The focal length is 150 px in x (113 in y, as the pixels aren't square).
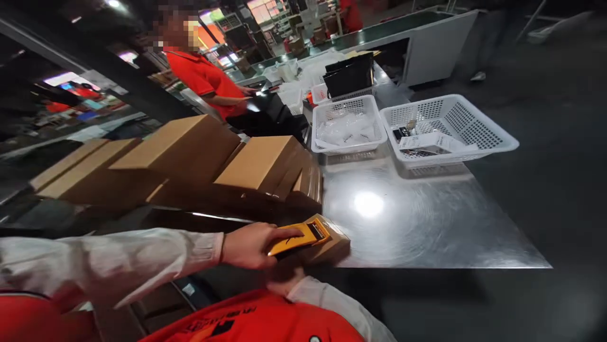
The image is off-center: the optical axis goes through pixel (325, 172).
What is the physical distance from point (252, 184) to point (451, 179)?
0.616 m

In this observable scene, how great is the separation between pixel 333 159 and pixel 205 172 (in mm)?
509

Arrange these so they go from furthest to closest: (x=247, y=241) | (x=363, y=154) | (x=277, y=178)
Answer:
(x=363, y=154), (x=277, y=178), (x=247, y=241)

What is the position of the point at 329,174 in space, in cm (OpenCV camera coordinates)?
(1.6, 1.4, 68.6)

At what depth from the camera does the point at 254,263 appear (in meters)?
0.231

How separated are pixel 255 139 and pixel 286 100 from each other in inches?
41.69

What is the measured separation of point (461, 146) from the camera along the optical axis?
0.537m

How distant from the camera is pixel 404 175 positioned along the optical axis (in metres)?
0.586

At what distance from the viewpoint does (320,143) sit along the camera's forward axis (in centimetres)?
66.3

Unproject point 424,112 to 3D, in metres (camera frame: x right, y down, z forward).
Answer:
(0.433, -0.349, 0.659)

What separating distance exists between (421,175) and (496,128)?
0.888 feet

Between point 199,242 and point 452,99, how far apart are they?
3.055ft

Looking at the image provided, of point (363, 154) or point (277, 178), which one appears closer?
point (277, 178)

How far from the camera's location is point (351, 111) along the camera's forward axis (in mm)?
779

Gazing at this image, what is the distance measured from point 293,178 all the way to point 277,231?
0.183 meters

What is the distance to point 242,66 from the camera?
6.646 feet

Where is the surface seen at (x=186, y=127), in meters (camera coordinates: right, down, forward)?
(-0.306, -0.131, 0.330)

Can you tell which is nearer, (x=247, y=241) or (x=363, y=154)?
(x=247, y=241)

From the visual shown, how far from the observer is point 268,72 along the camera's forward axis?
5.251 ft

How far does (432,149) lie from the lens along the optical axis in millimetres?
567

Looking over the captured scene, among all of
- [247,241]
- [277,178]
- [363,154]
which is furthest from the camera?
[363,154]

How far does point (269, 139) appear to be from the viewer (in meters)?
0.406
